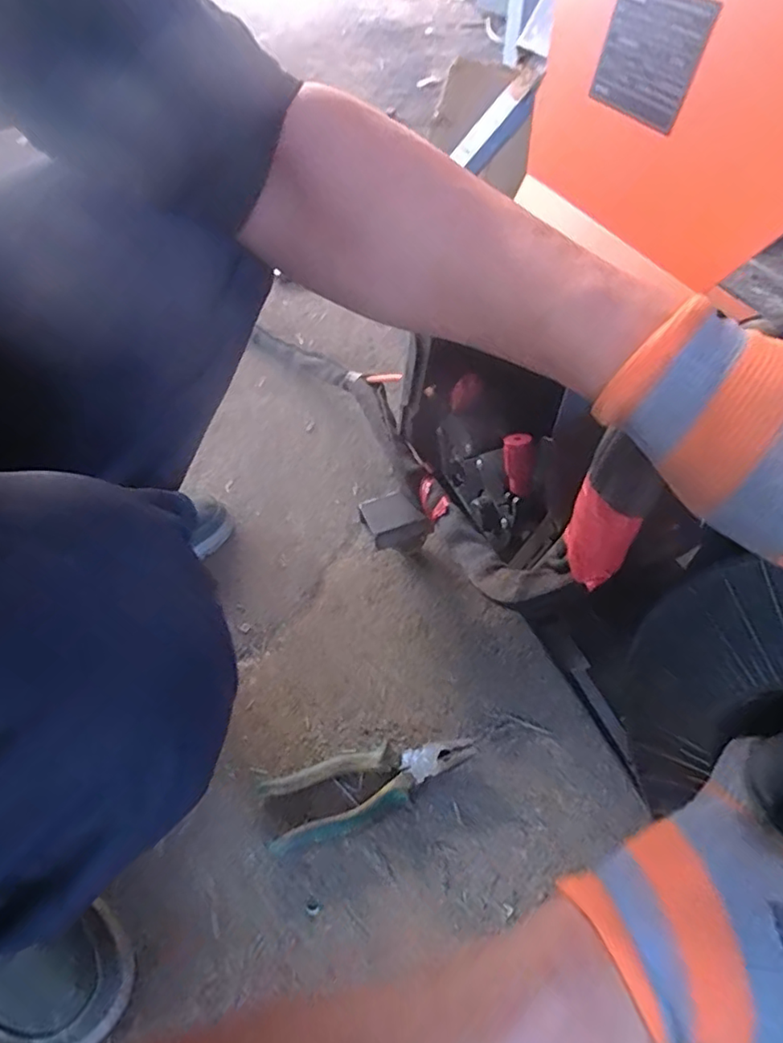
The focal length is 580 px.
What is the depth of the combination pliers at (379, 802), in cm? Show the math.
Edge pixels: (269, 848), (474, 742)
Real size across the view ≈ 21.0 cm
Apparent size = √((474 - 269)² + (848 - 742)²) = 231 px
Distance = focal length × real size / apparent size = 580 × 21.0 / 231 = 52.7 cm
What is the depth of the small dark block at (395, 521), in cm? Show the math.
Edge pixels: (380, 495), (413, 551)
Real size across the view ≈ 7.2 cm
Apparent size = √((413 - 380)² + (551 - 495)²) = 65 px
Distance = focal length × real size / apparent size = 580 × 7.2 / 65 = 64.2 cm
